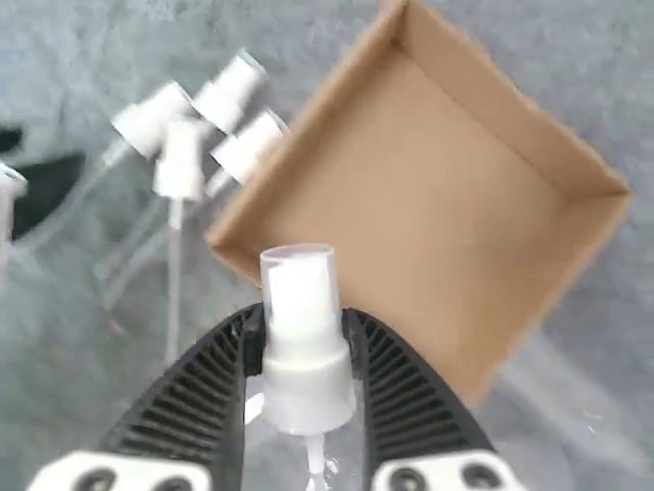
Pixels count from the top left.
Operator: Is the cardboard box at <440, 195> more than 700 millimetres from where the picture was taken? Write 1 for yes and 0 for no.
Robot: 0
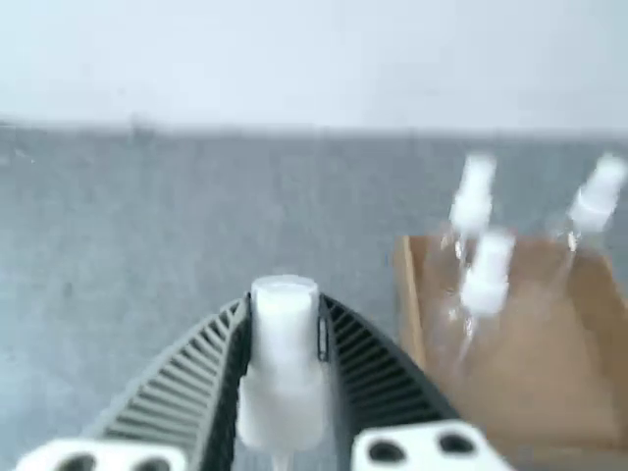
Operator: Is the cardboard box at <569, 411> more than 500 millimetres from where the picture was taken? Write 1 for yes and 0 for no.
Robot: 0
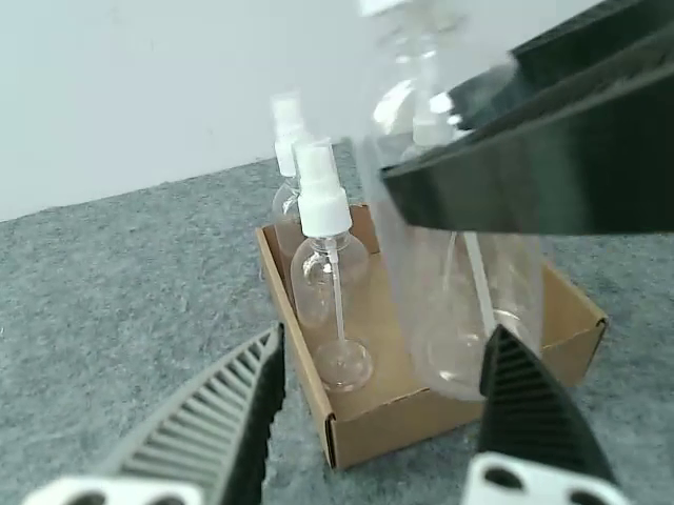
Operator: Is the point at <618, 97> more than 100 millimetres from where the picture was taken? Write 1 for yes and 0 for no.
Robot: 0
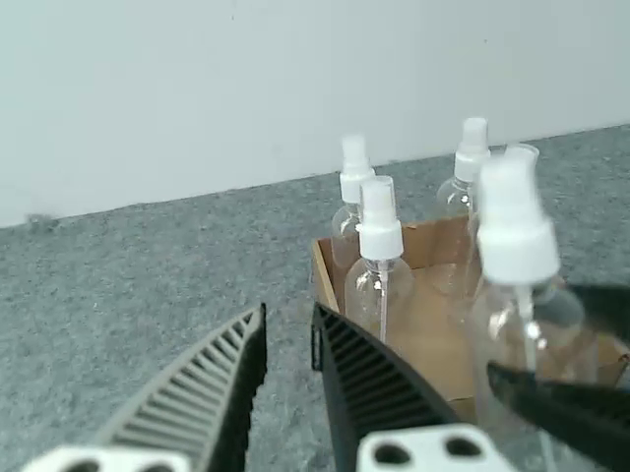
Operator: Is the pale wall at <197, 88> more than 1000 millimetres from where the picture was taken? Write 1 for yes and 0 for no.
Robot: 0
